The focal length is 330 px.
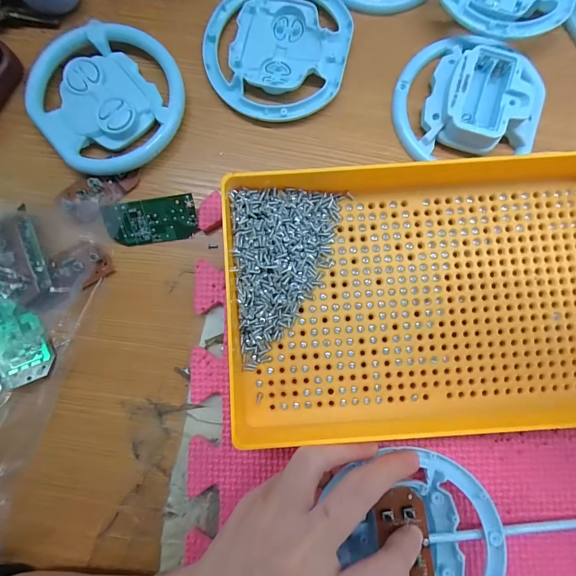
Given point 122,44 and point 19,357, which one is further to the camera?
point 122,44

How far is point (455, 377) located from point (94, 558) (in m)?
0.250

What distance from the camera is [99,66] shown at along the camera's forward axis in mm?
230

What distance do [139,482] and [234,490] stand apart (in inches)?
2.45

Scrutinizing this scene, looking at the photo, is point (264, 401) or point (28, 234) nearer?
point (264, 401)

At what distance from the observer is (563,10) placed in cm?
22.2

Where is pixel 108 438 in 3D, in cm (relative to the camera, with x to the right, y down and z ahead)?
(-11.7, 9.8, 21.8)

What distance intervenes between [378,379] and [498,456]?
0.090m

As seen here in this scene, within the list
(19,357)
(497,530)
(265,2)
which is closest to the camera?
(497,530)

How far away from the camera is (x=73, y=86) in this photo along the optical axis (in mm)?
225

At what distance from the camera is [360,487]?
0.514 feet

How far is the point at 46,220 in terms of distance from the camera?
22.6cm

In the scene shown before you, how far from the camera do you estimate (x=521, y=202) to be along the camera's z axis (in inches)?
8.40

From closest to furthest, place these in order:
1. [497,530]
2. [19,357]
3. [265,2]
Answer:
1. [497,530]
2. [19,357]
3. [265,2]

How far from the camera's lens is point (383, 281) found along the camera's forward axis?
0.206m

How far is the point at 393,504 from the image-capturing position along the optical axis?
18.7 centimetres

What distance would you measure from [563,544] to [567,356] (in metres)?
0.111

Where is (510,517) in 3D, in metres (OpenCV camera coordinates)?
(0.133, 0.137, 0.201)

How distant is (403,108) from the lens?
9.14 inches

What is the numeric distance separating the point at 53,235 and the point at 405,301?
0.236 m

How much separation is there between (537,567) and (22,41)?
48.4 centimetres

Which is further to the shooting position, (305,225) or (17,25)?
(17,25)

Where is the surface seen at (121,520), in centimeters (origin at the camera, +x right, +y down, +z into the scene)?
(-10.6, 14.8, 21.3)
